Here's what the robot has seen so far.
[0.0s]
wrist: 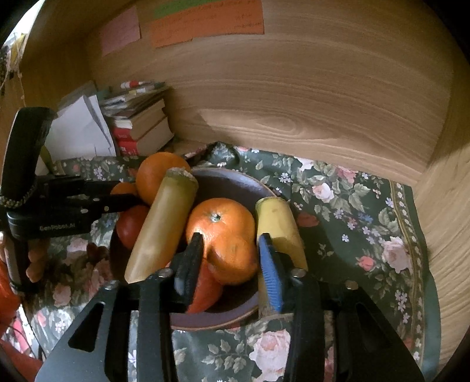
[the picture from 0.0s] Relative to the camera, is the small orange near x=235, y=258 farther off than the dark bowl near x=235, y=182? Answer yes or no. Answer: No
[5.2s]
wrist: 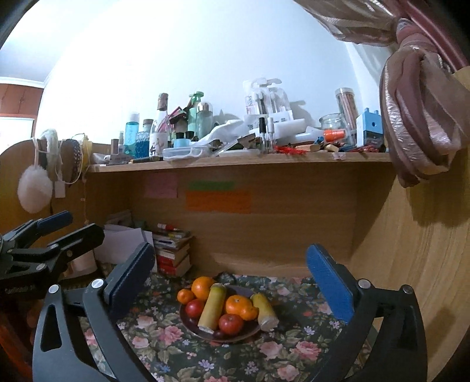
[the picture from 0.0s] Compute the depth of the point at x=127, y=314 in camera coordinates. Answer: I'd say 56 mm.
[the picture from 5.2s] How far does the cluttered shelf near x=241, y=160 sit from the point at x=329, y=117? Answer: Somewhere around 224 mm.
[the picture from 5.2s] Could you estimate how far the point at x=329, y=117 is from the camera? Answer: About 332 mm.
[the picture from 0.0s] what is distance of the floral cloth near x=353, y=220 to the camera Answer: Roughly 201 mm.
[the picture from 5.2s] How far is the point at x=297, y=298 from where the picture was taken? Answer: 396 mm.
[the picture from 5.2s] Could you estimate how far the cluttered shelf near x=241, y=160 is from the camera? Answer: Maybe 292 mm.
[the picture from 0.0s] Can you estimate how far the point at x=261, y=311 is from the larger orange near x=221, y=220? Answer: My estimate is 77 mm.
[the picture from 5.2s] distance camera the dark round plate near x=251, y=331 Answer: Estimated at 276 mm.
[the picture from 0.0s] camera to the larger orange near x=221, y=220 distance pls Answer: Close to 144 mm.
